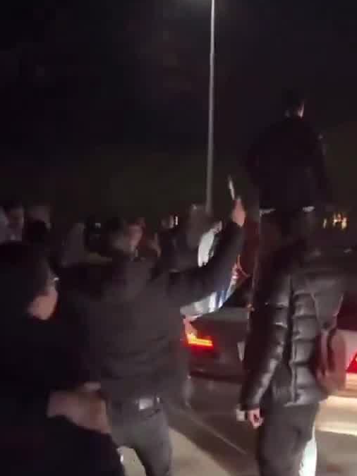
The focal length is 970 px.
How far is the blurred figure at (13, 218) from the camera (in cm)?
792.2
